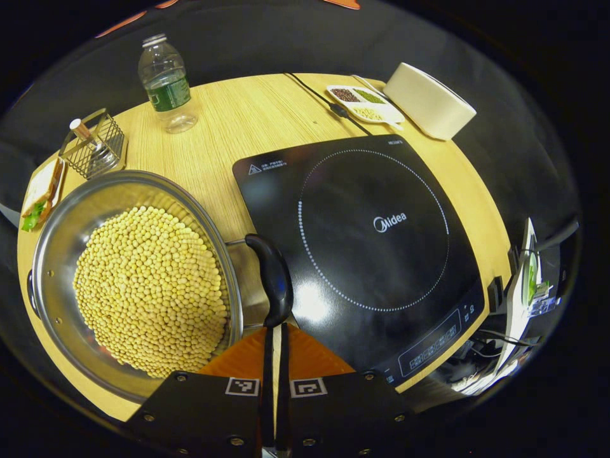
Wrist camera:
Measured from the camera, the surface at (x=147, y=314) is 13.9 centimetres away.
The surface at (x=216, y=383) and the surface at (x=325, y=129) sit about 36.2 centimetres from each other.
The estimated depth of the surface at (x=405, y=257) from the camera is 18.6 centimetres.
The vector from the surface at (x=396, y=365) to the surface at (x=405, y=257) has a length of 12.8 centimetres.
The surface at (x=216, y=383) has a depth from the camera of 5.4 centimetres.
